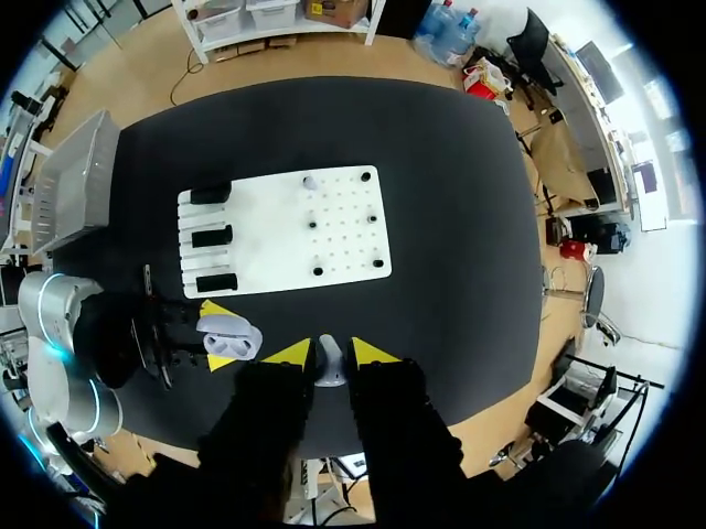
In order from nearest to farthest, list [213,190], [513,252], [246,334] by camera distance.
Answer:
[246,334]
[213,190]
[513,252]

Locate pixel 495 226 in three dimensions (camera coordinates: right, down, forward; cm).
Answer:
(27.7, -5.4, 34.3)

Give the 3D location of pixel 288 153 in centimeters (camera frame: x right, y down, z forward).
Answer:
(-7.2, -14.8, 30.6)

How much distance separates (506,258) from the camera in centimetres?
34.6

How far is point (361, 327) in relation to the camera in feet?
1.031

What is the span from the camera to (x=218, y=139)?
0.969 feet

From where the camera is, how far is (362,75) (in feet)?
3.599

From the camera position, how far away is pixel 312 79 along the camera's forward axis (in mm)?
312

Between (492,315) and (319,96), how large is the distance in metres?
0.476

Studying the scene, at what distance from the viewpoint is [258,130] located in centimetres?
30.2

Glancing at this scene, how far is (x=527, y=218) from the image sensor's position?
1.170 feet

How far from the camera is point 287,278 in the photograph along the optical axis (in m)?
0.300

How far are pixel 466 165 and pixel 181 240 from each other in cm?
46.7

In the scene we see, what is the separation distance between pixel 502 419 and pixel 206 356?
215.2 cm

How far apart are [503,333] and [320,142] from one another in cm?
46.2

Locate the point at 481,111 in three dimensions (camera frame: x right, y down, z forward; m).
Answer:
(0.296, -0.302, 0.347)

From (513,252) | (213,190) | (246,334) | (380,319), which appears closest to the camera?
(246,334)

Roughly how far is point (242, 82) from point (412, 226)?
1.414 metres

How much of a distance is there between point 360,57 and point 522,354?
5.551 ft

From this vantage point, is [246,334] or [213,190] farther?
[213,190]

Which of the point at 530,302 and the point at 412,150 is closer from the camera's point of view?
the point at 412,150

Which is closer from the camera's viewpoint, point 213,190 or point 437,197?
point 213,190

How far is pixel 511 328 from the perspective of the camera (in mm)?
348
